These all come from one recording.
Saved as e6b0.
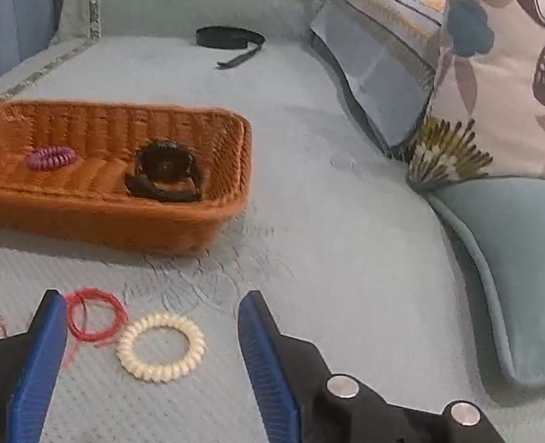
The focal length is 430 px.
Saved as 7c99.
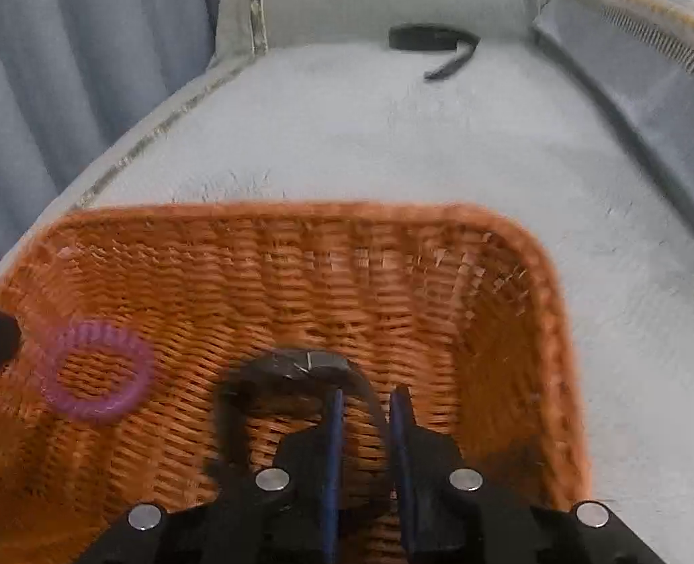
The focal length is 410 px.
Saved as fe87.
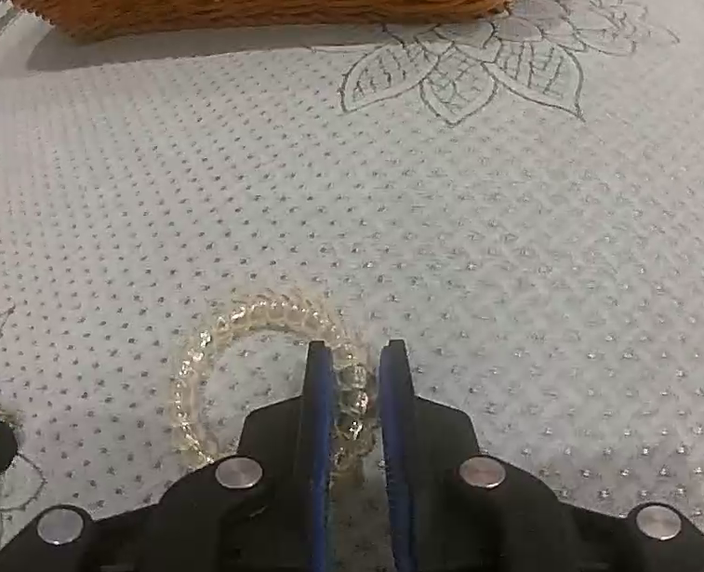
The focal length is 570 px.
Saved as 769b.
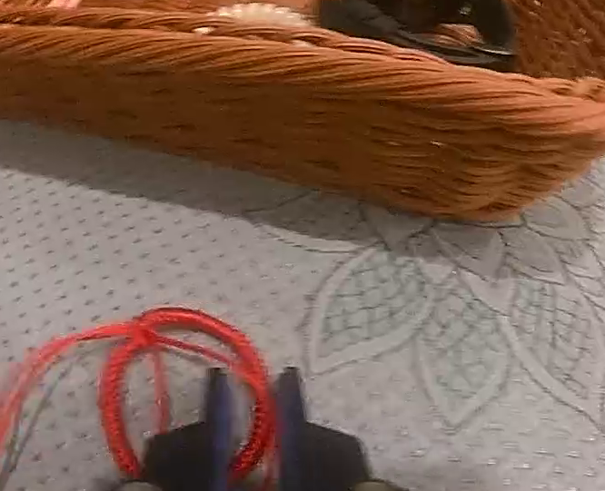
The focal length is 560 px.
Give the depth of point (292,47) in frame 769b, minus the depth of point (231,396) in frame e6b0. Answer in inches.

-5.4 in

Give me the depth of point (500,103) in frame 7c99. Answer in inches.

17.6 in

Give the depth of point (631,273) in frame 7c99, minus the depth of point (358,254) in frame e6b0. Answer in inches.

-6.2 in

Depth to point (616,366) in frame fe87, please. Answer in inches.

4.7 in

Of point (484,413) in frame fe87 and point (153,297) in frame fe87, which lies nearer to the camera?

Point (484,413) in frame fe87

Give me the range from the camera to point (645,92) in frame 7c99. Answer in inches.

13.9 in

